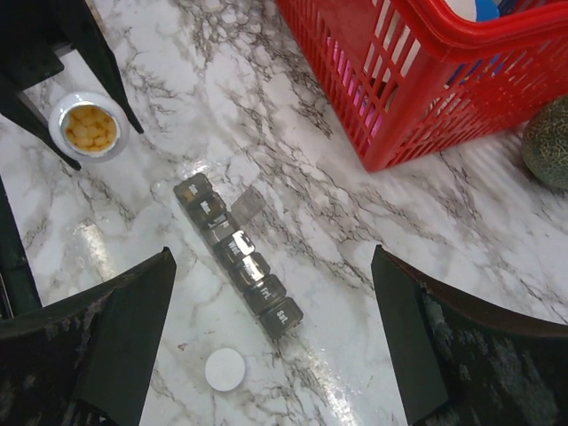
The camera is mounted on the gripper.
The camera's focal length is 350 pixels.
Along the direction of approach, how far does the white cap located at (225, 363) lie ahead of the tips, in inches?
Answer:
The fingertips would come level with the white cap located at (225, 363) after a forward move of 1 inch.
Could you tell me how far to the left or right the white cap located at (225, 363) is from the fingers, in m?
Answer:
To line the gripper up with the white cap located at (225, 363), it needs to move 0.05 meters left.
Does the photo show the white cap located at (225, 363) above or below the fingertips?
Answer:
The white cap located at (225, 363) appears below the fingertips in the photo.
